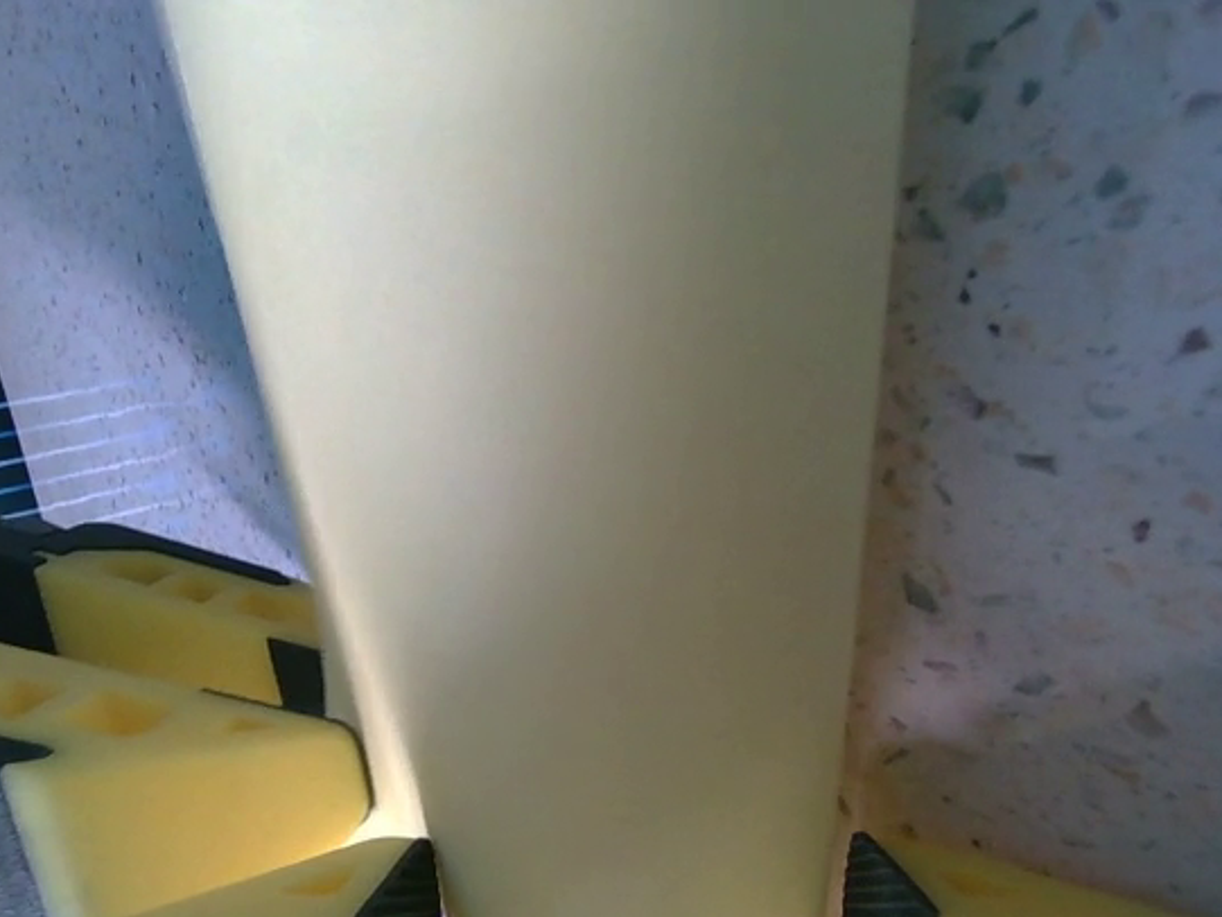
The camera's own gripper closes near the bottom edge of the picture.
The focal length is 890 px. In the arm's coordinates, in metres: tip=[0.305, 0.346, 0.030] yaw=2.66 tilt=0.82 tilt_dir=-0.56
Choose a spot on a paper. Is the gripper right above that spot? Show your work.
Paper: pixel (581, 452)
Spot straight below the gripper: (642, 879)
Gap right in the picture ≈ 0.004 m
Gap up in the picture ≈ 0.050 m
Picture right, in the arm's axes = (cos(yaw), sin(yaw)) = (cos(2.66), sin(2.66)) = (-0.886, 0.463)
Picture up, in the arm's axes = (-sin(yaw), cos(yaw)) = (-0.463, -0.886)
Move = gap right · picture right + gap up · picture up = 0.004 · (-0.886, 0.463) + 0.050 · (-0.463, -0.886) = (-0.027, -0.042) m
Goal = tip + move = (0.305, 0.346) + (-0.027, -0.042) = (0.278, 0.304) m
Length of the move = √((-0.027)² + (-0.042)²) = 0.050 m
Lined up (within 0.02 m)? 0.050 ≥ 0.02, so no
